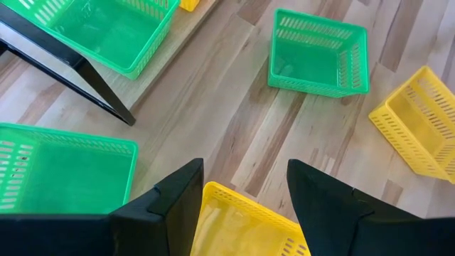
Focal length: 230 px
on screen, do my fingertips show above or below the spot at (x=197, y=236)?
Above

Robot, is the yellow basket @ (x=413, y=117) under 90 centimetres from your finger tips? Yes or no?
Yes

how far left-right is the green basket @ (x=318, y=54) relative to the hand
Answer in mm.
Right 143 millimetres

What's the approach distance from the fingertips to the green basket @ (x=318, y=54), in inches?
About 12.7 inches

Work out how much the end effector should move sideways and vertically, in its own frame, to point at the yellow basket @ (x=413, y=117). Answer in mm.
Right 315 millimetres and down 62 millimetres

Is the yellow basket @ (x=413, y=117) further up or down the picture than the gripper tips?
Up

